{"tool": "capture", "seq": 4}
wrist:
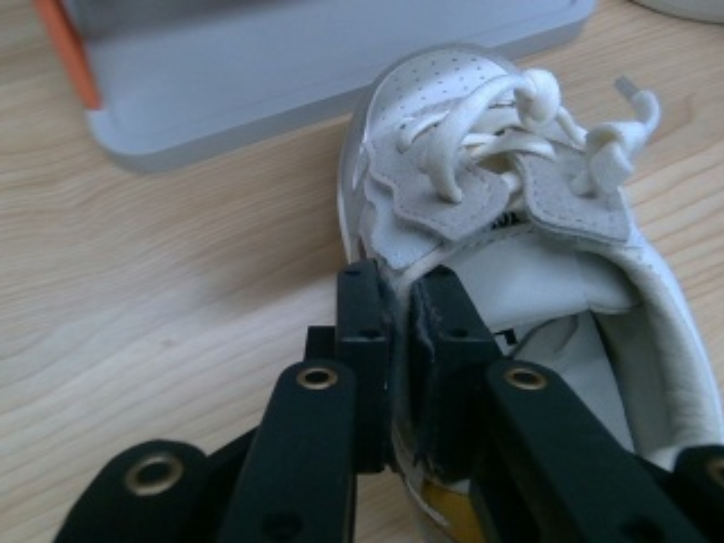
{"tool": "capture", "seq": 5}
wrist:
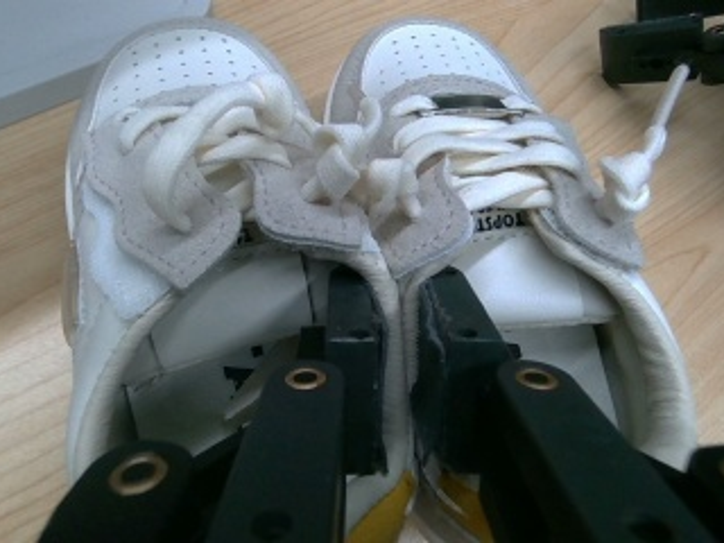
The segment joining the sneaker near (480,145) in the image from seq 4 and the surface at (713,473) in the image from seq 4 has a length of 0.075 metres.
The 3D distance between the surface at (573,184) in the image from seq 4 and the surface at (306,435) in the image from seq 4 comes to 0.072 metres.
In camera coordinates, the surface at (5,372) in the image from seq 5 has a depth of 0.147 metres.
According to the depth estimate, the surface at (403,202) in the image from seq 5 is 0.098 metres from the camera.
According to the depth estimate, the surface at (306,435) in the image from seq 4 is 0.061 metres from the camera.
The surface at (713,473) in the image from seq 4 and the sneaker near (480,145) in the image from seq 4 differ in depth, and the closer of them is the surface at (713,473) in the image from seq 4.
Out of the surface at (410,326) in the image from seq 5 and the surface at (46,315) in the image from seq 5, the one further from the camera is the surface at (46,315) in the image from seq 5.
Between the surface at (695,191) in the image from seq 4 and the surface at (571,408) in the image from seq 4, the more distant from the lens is the surface at (695,191) in the image from seq 4.
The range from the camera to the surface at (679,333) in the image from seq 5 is 0.192 metres.
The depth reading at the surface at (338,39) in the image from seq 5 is 0.219 metres.
